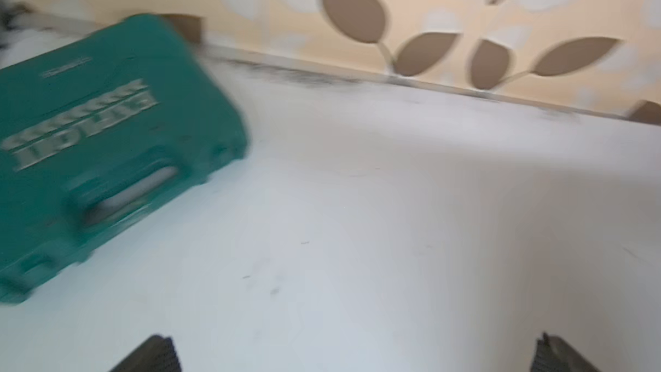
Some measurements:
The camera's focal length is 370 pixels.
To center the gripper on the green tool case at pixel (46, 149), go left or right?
left

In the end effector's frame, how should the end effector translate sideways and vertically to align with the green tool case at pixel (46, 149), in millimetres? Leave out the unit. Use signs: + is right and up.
-272, -57

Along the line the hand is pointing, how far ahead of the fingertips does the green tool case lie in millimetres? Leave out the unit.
223

